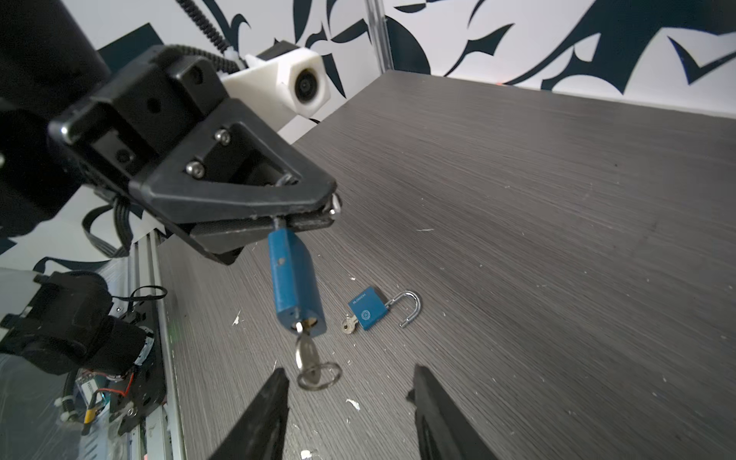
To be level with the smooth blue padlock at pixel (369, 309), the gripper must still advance 7 inches.
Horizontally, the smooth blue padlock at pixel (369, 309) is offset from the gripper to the right.
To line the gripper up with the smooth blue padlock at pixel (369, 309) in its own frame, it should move 1 inch to the right and 5 inches down.
